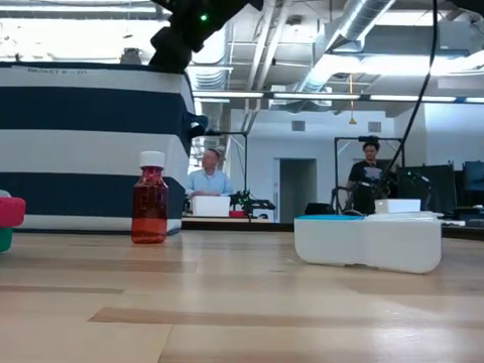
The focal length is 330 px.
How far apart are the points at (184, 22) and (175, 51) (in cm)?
7.1
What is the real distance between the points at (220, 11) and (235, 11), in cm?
2.3
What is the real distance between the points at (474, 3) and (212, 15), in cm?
34.6
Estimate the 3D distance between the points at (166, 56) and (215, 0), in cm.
10.7
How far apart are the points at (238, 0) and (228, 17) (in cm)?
3.1
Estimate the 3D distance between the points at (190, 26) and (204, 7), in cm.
3.5
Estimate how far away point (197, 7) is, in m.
0.49
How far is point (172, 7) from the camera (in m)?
0.48
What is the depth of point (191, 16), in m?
0.50
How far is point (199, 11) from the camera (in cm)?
48.8
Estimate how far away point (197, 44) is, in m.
0.52
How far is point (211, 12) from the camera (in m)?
0.48
